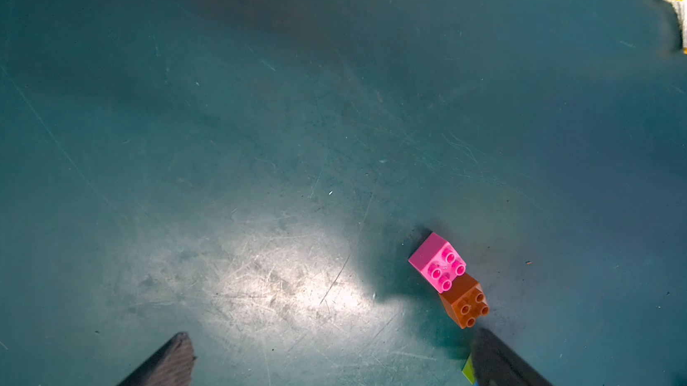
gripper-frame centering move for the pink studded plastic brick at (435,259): 7.9 centimetres to the right, 7.2 centimetres down.
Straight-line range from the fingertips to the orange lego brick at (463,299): 18.5 centimetres.
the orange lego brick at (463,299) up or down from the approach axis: Down.
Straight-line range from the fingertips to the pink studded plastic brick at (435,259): 14.6 centimetres.
